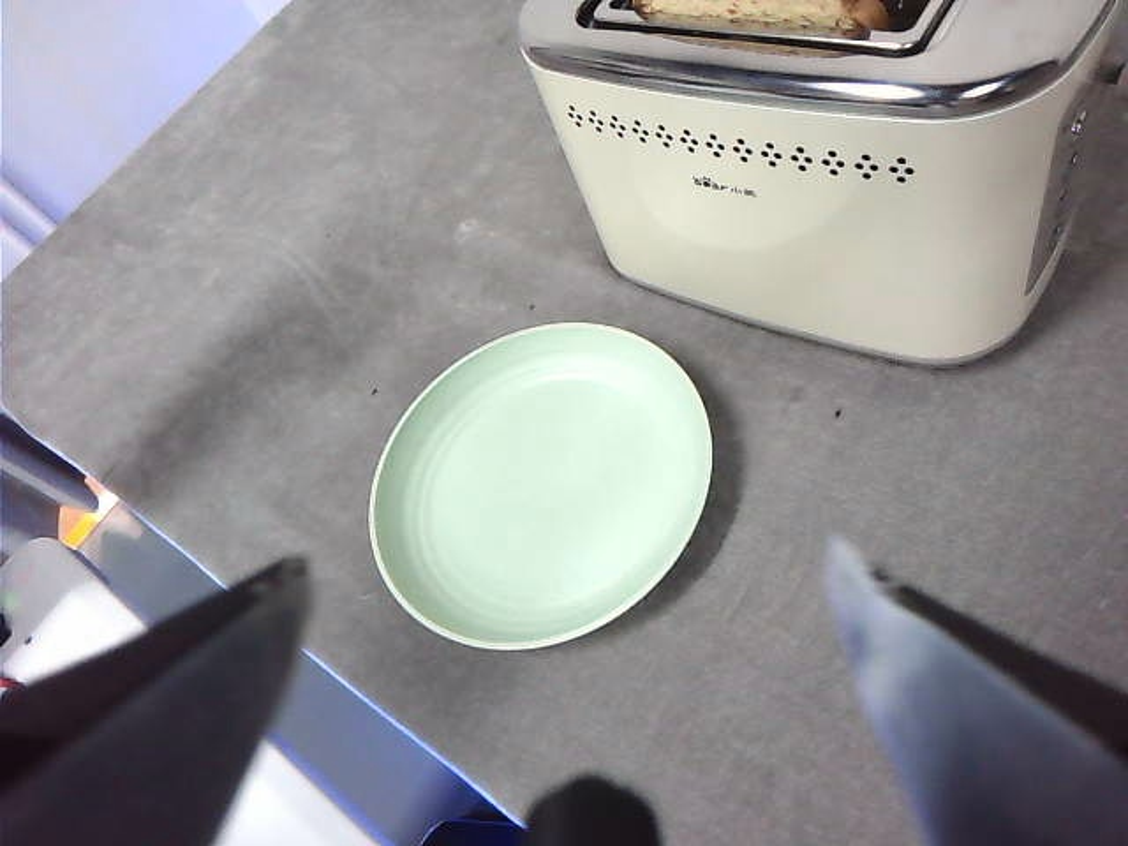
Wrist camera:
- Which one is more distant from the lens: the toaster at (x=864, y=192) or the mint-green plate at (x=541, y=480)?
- The mint-green plate.
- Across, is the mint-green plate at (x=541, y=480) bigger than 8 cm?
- Yes.
